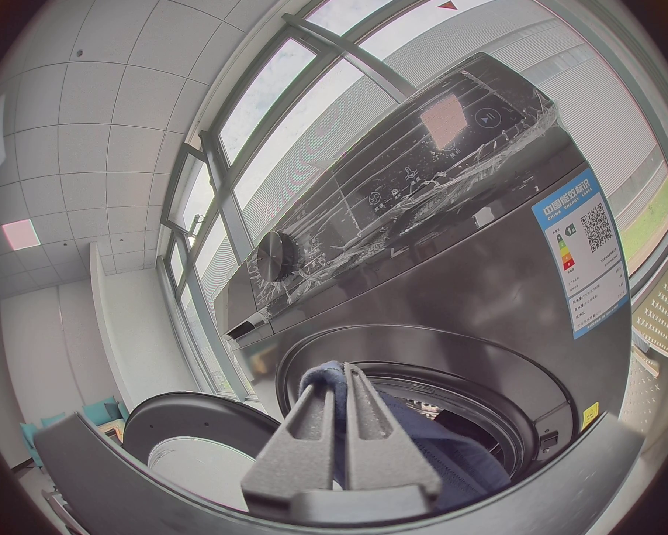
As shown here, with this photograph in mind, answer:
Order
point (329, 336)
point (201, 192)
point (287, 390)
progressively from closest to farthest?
point (329, 336) < point (287, 390) < point (201, 192)

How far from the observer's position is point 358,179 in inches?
6.10

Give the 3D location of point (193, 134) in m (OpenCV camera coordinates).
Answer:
(-1.523, -1.433, 1.510)

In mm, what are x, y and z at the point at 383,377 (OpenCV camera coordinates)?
(52, 117, 184)

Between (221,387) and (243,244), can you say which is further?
(221,387)

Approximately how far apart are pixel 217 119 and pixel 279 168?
1242 mm

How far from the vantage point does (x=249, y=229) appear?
1.507 meters

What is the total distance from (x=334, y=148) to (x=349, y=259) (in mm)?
1086

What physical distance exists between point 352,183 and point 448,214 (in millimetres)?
84

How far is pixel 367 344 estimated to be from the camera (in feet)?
0.610

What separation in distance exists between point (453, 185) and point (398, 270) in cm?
7.5

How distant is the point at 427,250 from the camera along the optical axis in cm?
13.4

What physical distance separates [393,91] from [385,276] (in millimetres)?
1062

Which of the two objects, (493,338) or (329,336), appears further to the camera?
(329,336)

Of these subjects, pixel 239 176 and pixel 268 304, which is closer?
pixel 268 304

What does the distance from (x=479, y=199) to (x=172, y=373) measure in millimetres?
4143

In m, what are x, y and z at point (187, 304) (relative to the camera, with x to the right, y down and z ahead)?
(-2.480, 0.640, 2.742)

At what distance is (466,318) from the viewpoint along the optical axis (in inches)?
5.00

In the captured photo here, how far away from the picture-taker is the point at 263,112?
4.086 feet

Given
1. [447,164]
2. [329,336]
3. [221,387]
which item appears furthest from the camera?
[221,387]

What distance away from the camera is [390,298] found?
0.158m

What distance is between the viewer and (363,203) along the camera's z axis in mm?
152

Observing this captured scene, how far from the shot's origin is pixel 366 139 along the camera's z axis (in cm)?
14.8
